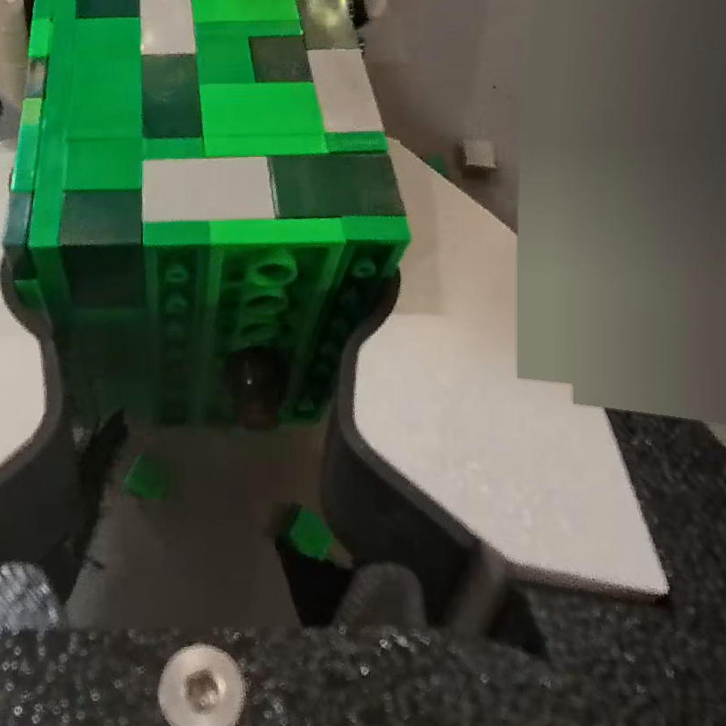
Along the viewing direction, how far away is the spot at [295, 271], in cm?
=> Close to 8.7 cm.
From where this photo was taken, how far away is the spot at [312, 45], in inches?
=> That's 3.8 in.
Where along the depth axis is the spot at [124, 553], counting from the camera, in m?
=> I'd estimate 0.147 m.
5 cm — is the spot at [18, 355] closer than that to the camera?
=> no
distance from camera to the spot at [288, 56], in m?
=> Roughly 0.095 m from the viewpoint.
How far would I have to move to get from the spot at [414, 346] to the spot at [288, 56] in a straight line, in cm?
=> Straight line: 4.4 cm.
